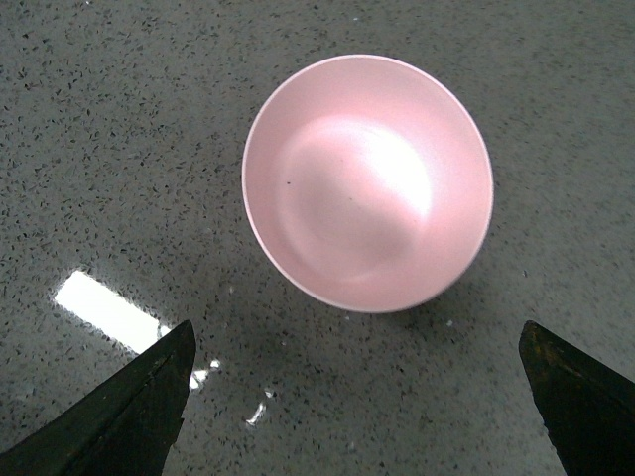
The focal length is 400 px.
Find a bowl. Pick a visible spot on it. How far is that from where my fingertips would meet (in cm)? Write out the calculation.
Where the fingertips would meet: at (348, 331), depth ≈ 10.0 cm
Bowl: at (367, 182), depth ≈ 22.9 cm
Forward = object depth − fingertip depth = 22.9 − 10.0 = 12.9 cm
Right of the fingertips ≈ 2.1 cm
Down from the fingertips ≈ -5.7 cm
Total distance = √(forward² + right² + down²) = √(12.9² + 2.1² + (-5.7)²) = 14.3 cm
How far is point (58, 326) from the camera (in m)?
0.189
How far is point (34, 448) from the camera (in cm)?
6.0
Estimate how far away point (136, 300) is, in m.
0.197
